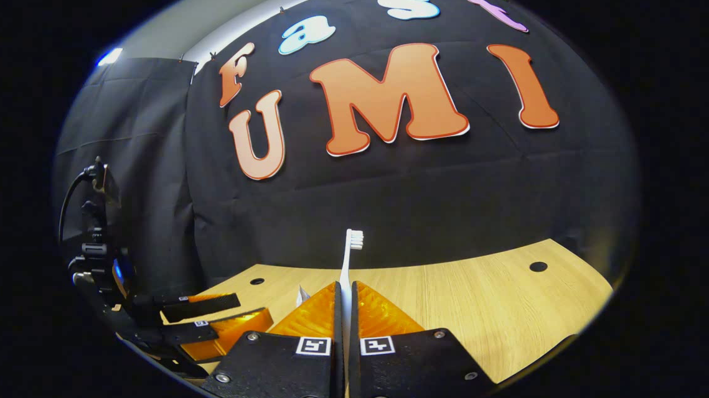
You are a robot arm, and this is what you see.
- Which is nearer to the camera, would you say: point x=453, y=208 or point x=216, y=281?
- Point x=453, y=208.
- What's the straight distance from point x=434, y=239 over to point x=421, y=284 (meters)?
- 0.134 metres.
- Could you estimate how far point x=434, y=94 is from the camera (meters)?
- 0.369 metres.
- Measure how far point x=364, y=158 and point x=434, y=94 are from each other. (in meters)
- 0.248 metres.
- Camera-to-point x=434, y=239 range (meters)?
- 0.475 metres.
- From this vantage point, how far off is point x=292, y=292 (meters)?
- 0.465 metres.
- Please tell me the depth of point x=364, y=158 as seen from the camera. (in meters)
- 0.474 metres.
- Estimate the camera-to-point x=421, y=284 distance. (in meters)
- 0.414 metres.
